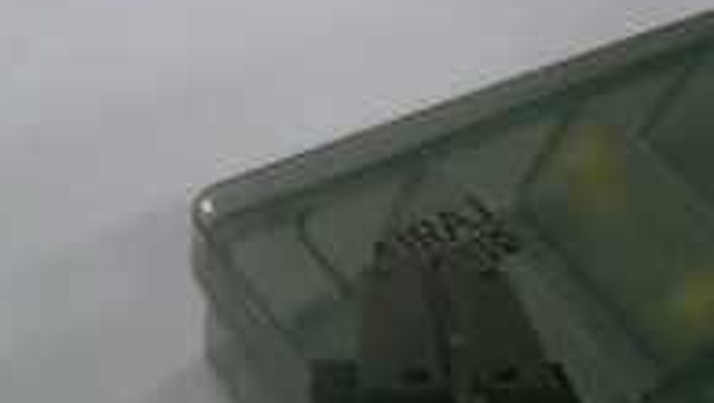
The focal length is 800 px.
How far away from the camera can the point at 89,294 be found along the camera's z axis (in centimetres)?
17.0

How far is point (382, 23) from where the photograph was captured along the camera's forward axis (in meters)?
0.25

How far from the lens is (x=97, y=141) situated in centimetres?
19.7

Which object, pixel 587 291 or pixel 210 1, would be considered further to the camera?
pixel 210 1

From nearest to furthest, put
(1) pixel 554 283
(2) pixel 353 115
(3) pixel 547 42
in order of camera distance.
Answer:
(1) pixel 554 283 → (2) pixel 353 115 → (3) pixel 547 42

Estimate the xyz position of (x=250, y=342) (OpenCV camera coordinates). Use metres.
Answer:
(-0.017, 0.023, 0.128)

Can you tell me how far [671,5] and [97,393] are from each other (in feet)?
0.81

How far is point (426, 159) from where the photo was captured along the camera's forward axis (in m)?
0.16

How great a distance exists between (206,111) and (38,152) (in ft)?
0.14

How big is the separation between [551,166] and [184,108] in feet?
0.32

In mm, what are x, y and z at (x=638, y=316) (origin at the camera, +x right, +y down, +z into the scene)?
(69, 28, 193)

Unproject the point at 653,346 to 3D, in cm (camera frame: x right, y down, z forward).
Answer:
(7.1, 3.5, 18.9)

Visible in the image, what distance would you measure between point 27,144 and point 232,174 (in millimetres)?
49

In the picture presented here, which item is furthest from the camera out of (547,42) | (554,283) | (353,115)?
(547,42)

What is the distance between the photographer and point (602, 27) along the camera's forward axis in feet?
0.92

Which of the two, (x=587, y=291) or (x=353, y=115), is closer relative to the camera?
(x=587, y=291)

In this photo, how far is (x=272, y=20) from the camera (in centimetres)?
24.2

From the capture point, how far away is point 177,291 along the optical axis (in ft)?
0.58

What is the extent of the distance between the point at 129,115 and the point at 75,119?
0.044 feet

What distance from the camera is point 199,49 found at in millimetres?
226

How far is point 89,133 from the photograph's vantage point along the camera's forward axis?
19.8 cm

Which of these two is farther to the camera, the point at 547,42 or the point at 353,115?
the point at 547,42
